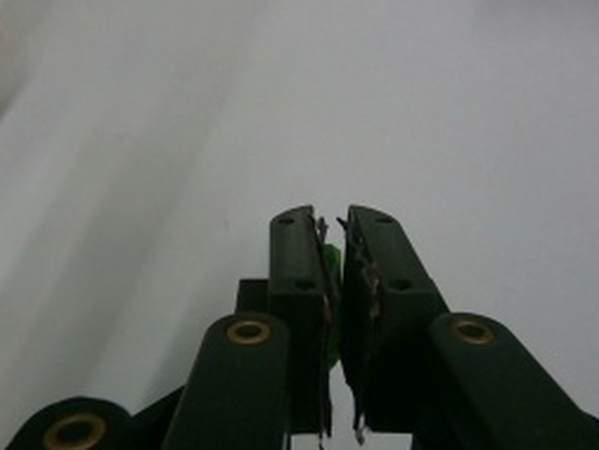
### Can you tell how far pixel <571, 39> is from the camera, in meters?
0.205 m

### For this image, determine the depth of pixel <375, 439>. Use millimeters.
131 mm

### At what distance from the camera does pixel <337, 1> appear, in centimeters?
20.2 cm

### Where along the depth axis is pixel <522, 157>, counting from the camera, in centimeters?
17.7 cm

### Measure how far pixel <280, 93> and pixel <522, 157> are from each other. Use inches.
3.4 in

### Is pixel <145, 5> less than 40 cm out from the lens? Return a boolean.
true

